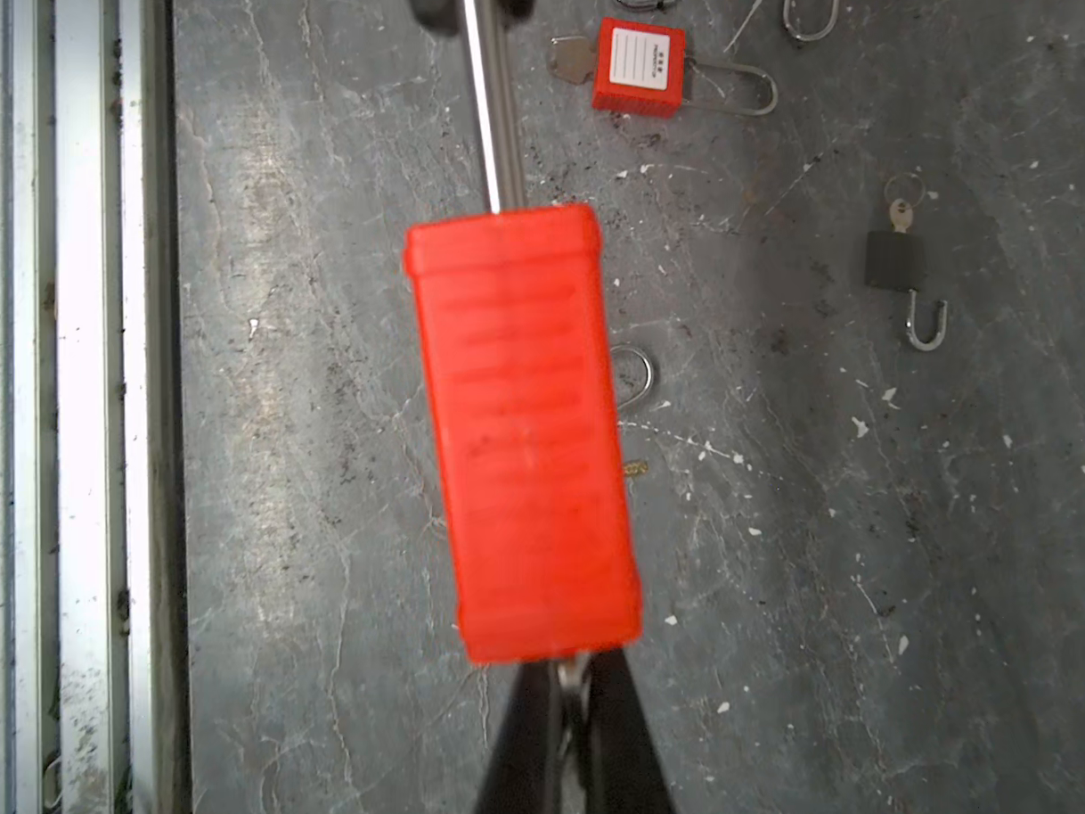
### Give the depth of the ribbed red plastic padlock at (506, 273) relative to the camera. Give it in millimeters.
61 millimeters

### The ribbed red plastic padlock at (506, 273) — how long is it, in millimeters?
46 millimeters

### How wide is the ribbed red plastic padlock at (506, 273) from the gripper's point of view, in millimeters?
19 millimeters

